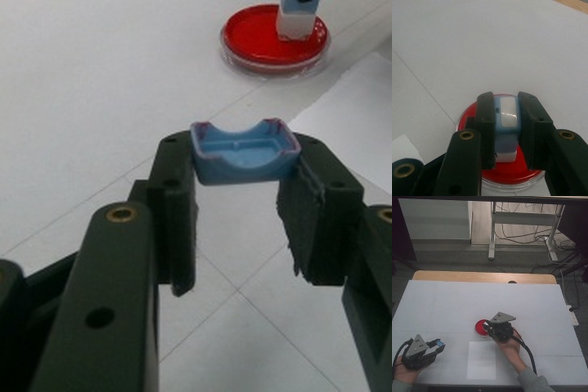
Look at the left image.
Q: Can you tell how far the small blue cap at <243, 152> is from the camera? Tell me briefly.
A: In camera coordinates, the small blue cap at <243, 152> has a depth of 11.2 cm.
Q: What is the maximum extent of the small blue cap at <243, 152>? Tell me briefly.
A: The estimated length of the small blue cap at <243, 152> is 3.1 cm.
